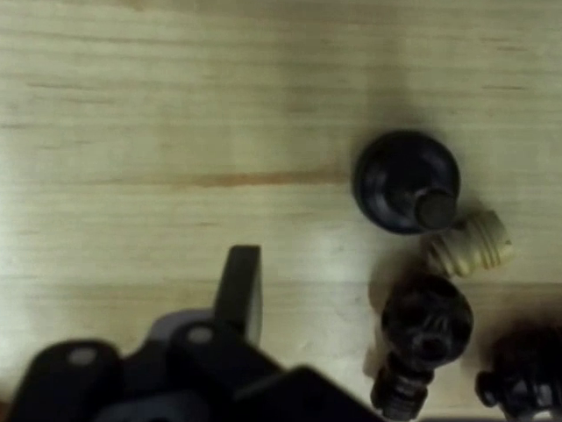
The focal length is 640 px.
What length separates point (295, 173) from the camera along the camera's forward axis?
7.57 inches

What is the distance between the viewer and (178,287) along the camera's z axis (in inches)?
7.92

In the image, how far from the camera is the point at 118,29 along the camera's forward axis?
0.591 ft

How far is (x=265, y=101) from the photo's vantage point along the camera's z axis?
0.19m

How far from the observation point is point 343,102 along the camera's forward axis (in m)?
0.19

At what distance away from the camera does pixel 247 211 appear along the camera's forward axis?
0.20 meters

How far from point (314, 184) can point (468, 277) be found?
0.06 m

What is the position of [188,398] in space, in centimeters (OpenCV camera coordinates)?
(-1.5, 3.2, 11.0)

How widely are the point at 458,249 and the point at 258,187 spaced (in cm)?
6.2

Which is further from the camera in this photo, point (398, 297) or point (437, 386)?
point (437, 386)

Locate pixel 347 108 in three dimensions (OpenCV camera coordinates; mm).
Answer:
(20, -30, 187)

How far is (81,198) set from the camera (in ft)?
0.63

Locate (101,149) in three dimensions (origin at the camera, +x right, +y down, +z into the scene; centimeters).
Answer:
(-5.2, -1.8, 18.9)

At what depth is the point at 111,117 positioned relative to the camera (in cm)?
18.7

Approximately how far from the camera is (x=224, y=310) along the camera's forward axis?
12.6 cm

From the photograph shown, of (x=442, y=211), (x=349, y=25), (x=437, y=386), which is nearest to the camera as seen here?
(x=442, y=211)

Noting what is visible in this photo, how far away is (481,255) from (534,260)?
0.03m

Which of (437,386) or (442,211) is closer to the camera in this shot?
(442,211)

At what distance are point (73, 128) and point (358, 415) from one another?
0.13 meters

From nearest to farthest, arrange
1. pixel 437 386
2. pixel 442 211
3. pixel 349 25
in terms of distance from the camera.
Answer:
1. pixel 442 211
2. pixel 349 25
3. pixel 437 386

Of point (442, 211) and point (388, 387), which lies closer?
point (442, 211)

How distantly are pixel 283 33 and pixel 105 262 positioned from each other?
8.6cm
